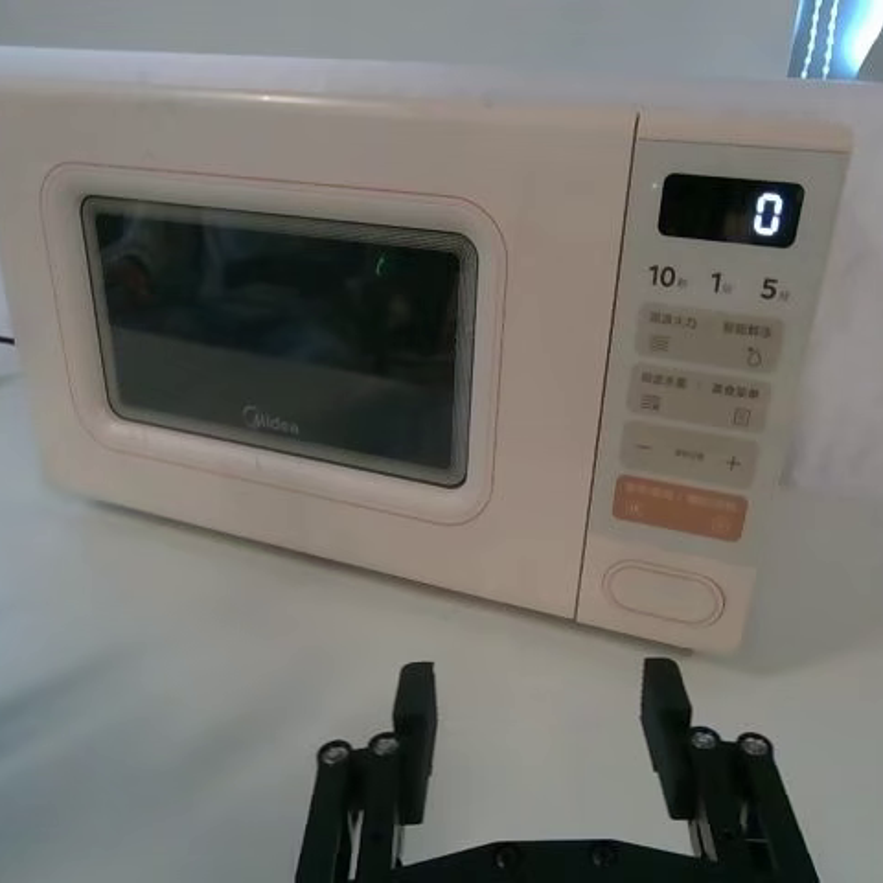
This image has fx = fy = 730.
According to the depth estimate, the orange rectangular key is 32.9 centimetres from the camera.
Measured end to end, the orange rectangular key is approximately 5.9 centimetres.
